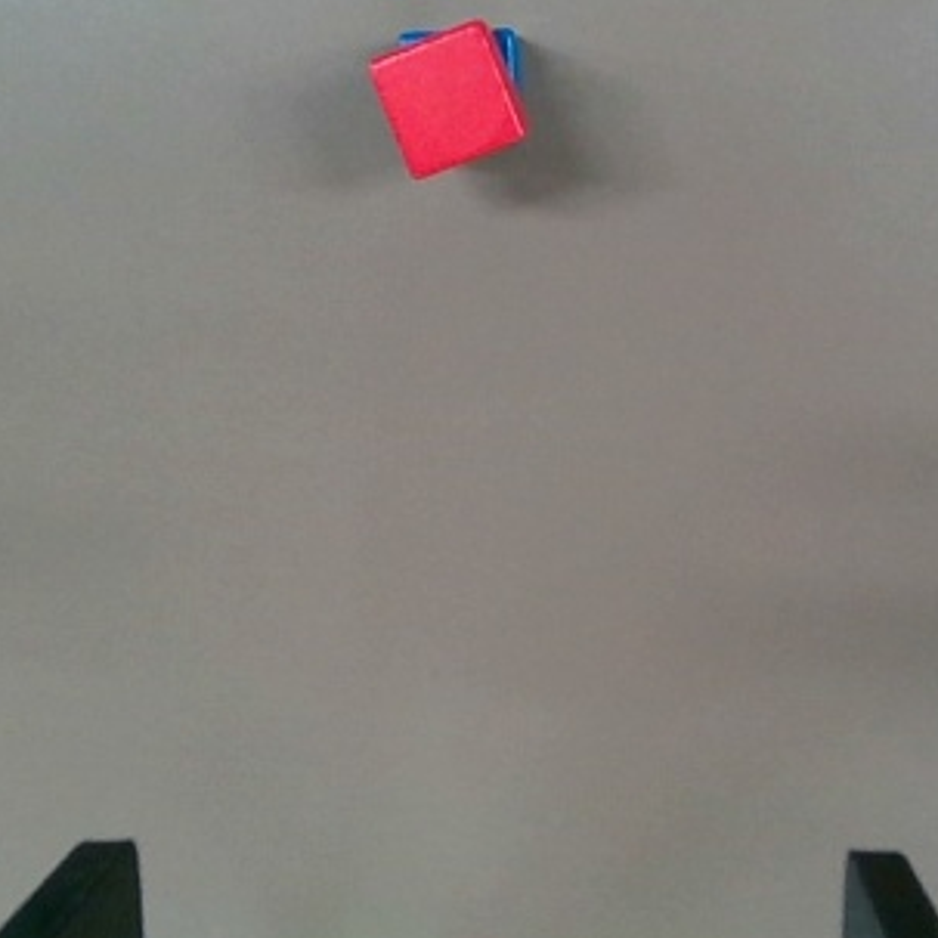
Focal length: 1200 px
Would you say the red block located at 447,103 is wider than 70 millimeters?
no

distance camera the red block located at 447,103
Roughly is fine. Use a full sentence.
The z-distance from the camera to the red block located at 447,103 is 474 millimeters.

